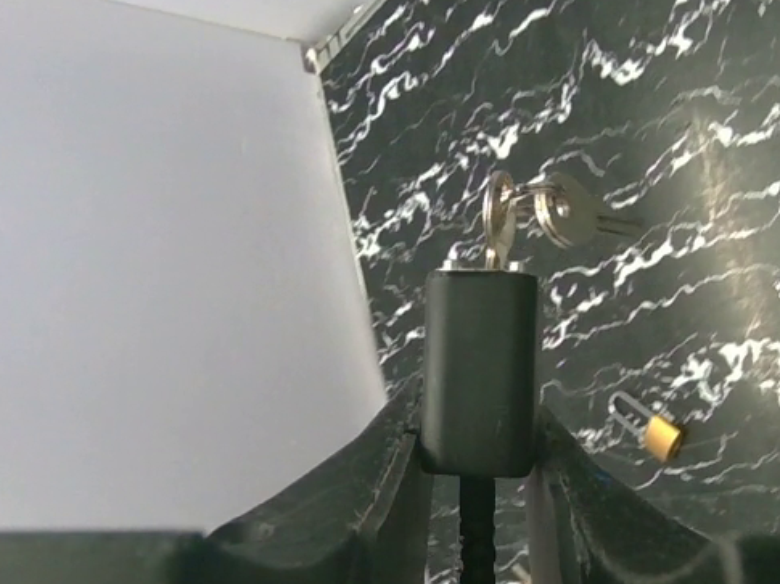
<question>How much jaw opening does the black lock near (478, 412) require (millimeters)?</question>
<answer>About 16 mm.</answer>
<question>Estimate the physical length of the black lock near (478, 412) from the picture. [millimeters]</question>
<answer>About 30 mm.</answer>
<question>Would you say the silver key near (573, 214) or the black lock near (478, 412) is farther from the camera?</question>
<answer>The silver key.</answer>
